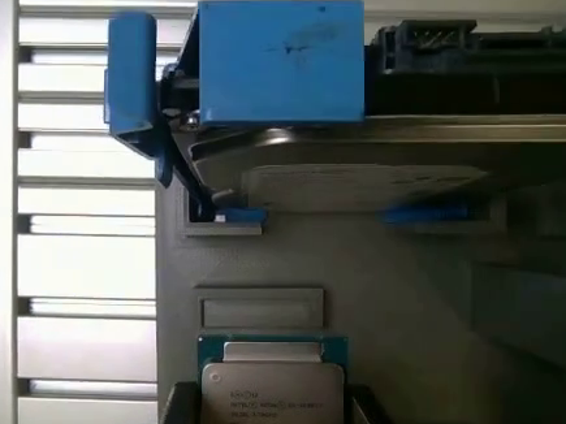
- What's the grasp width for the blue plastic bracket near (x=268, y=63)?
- 2.5 cm.
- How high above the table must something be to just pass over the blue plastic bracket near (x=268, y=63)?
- 15.8 cm.
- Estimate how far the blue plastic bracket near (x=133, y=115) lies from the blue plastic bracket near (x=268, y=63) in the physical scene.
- 2.2 cm.
